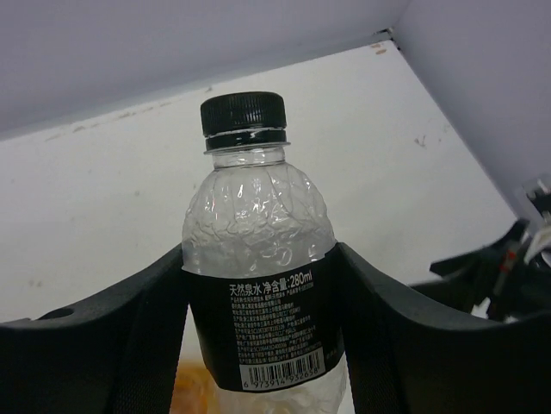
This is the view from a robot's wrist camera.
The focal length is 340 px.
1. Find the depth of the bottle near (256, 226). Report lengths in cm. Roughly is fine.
I'd estimate 11 centimeters.
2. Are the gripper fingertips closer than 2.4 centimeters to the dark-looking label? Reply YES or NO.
NO
